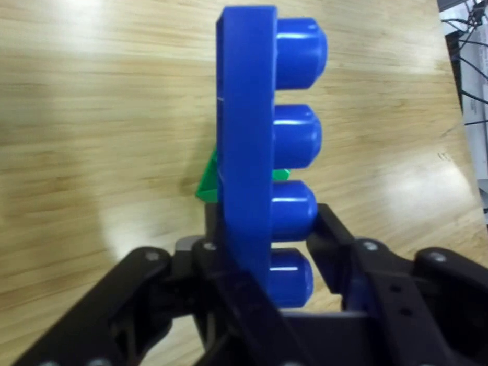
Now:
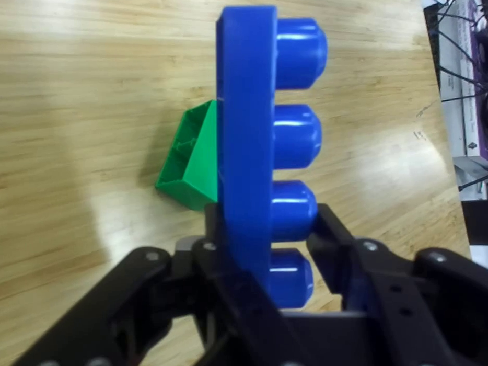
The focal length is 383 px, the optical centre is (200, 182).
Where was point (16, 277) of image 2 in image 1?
[73, 272]
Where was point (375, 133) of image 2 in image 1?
[399, 153]
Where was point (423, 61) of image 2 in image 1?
[446, 85]
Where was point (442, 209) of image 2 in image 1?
[468, 230]
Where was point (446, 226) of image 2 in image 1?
[472, 247]
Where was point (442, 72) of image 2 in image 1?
[465, 97]
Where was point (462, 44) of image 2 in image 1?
[484, 69]
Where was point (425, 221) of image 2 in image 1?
[450, 242]
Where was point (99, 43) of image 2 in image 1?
[149, 63]
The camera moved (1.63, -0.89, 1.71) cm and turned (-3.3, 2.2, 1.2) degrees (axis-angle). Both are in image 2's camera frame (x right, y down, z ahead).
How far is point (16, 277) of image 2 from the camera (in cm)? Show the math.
Match in image 1: (73, 272)
Lens distortion: small
With the camera's turn undone = (73, 272) rotated by (3.3, -2.2, -1.2) degrees = (60, 253)
Disparity in x = 60 - 16 = 44 px
Pixels from centre = 60 - 200 = -140 px
Depth = (focal length × move right - pixels from centre × move ahead) / disparity = (383 × 1.63 - (-140) × 1.71) / 44 = (624.29 - (-239.4)) / 44 = 863.69 / 44 = 19.6 cm
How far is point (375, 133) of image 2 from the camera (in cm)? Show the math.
Match in image 1: (399, 153)
Lens distortion: small
With the camera's turn undone = (399, 153) rotated by (3.3, -2.2, -1.2) degrees = (381, 127)
Disparity in x = 381 - 375 = 6 px, too small to triangulate
Depth by eye ≈ 45.5 cm
